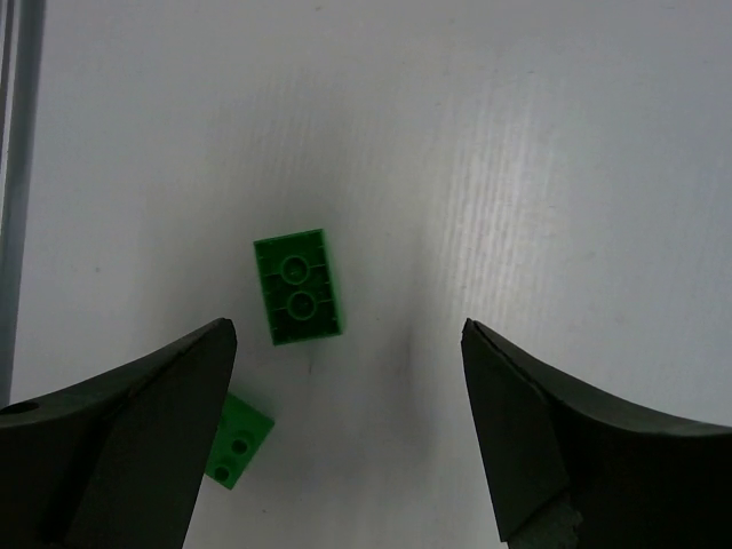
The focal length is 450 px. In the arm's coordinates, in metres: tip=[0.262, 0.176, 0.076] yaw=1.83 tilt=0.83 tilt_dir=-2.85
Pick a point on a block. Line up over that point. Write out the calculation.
Block: pixel (300, 287)
Going straight down, the gripper lands at: (358, 306)
Offset right in the image ≈ -0.025 m
Offset up in the image ≈ 0.010 m
Image right, in the arm's axes = (cos(yaw), sin(yaw)) = (cos(1.83), sin(1.83)) = (-0.256, 0.967)
Image up, in the arm's axes = (-sin(yaw), cos(yaw)) = (-0.967, -0.256)
Move = offset right × image right + offset up × image up = -0.025 × (-0.256, 0.967) + 0.010 × (-0.967, -0.256) = (-0.003, -0.027) m
New position = tip + move = (0.262, 0.176) + (-0.003, -0.027) = (0.259, 0.149) m
Length of the move = √((-0.003)² + (-0.027)²) = 0.027 m
Lined up before the move (within 0.02 m)? 0.027 ≥ 0.02, so no
